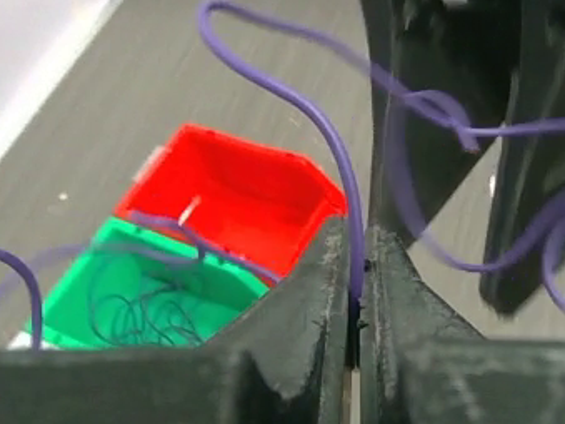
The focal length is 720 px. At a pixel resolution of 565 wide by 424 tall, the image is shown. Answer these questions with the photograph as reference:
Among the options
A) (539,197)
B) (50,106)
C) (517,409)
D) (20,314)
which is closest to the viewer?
(517,409)

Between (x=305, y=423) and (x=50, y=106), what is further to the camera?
(x=50, y=106)

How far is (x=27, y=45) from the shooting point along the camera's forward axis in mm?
908

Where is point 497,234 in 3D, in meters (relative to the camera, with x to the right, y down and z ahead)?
(0.058, 0.006, 0.191)

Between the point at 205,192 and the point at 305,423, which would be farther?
the point at 205,192

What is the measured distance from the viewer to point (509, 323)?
0.620 meters

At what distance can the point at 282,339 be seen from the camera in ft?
0.283

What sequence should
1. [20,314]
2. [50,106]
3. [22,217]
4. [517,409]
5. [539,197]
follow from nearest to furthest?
[517,409], [539,197], [20,314], [22,217], [50,106]

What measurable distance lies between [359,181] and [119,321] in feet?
0.880

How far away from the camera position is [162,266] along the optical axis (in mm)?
678

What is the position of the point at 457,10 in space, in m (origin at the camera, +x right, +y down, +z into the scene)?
(0.061, -0.070, 0.242)

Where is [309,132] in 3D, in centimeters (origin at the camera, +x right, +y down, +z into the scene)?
(3.1, -8.9, 79.6)

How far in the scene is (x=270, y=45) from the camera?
89.1 centimetres

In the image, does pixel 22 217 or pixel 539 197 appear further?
pixel 22 217

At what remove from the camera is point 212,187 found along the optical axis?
0.767 meters

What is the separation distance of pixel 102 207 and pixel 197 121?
14.4 centimetres

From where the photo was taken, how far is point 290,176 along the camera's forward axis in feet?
2.266

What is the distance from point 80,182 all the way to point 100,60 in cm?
20.0

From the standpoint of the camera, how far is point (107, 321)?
2.243ft

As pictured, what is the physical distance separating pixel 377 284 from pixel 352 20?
0.827 metres

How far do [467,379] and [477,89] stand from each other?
0.238 meters

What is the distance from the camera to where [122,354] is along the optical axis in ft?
0.120

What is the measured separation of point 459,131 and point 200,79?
0.659 meters
